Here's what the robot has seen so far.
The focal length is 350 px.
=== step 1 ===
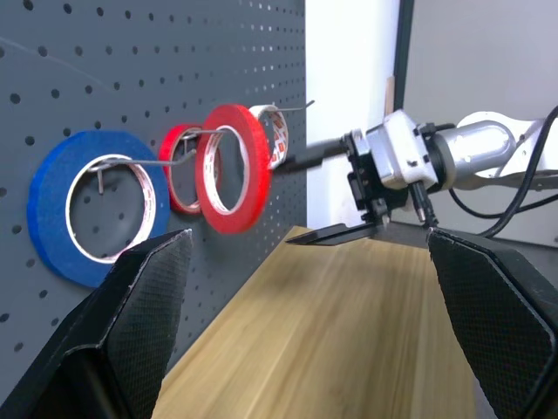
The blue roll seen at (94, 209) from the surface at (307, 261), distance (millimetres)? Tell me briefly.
Roughly 337 mm.
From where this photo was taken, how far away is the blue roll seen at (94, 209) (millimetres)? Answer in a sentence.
It's roughly 241 mm from the lens.
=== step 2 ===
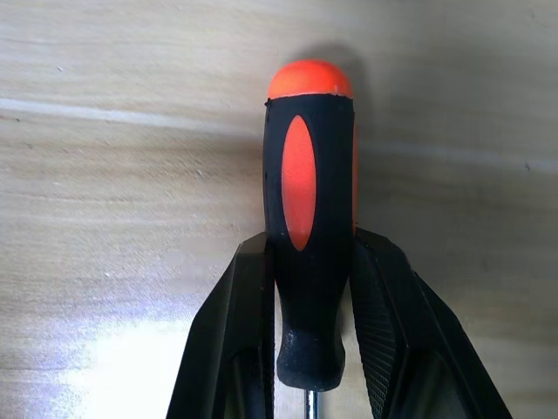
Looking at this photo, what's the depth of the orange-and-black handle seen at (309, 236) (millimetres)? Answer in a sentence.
The depth is 85 mm.
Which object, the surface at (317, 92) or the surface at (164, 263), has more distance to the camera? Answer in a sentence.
I think the surface at (164, 263).
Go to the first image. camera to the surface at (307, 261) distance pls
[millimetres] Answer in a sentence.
The depth is 520 mm.
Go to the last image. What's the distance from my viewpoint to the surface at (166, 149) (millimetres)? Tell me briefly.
Close to 107 mm.
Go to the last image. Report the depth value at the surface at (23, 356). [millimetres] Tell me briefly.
108 mm, roughly.
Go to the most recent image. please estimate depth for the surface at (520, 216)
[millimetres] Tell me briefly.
Somewhere near 113 mm.
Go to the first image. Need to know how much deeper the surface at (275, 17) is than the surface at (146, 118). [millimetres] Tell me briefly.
166 mm, approximately.
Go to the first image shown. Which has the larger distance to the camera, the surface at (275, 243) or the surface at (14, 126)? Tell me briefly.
Farther: the surface at (275, 243)
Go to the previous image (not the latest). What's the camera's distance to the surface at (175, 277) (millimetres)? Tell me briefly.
91 mm or so.
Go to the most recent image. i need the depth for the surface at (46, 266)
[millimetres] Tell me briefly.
107 mm, roughly.
